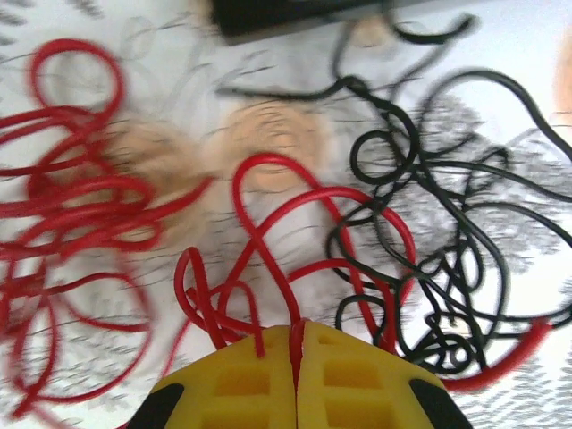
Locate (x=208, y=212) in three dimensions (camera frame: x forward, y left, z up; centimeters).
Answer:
(10.2, 2.4, 0.1)

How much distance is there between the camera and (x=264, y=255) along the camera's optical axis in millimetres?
100

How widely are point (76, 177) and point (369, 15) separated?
92mm

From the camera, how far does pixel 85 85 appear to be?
91mm

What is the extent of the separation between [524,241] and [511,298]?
0.021 meters

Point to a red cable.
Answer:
[268,223]

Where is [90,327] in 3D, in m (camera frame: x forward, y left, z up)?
(0.108, 0.062, -0.035)

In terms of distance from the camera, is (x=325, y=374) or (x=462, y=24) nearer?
(x=325, y=374)

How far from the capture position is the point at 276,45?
0.092m

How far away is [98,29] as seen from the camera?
8.8 cm

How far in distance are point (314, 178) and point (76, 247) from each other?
69mm

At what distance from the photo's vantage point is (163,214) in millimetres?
97

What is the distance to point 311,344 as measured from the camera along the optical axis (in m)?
0.078

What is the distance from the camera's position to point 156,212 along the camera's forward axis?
0.096m

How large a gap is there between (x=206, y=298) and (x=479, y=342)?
3.73 inches

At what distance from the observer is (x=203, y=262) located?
10.1 cm
